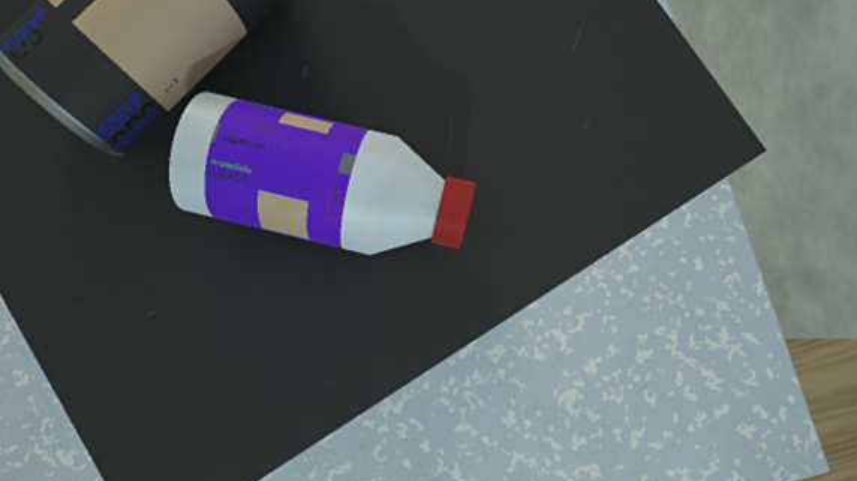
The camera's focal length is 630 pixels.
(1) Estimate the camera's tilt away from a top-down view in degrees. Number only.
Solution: 9
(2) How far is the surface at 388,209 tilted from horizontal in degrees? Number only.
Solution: 37
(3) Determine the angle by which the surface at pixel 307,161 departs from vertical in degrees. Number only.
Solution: 87
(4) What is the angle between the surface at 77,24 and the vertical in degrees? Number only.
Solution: 84
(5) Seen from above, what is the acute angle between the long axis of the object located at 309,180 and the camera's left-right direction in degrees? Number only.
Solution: 14
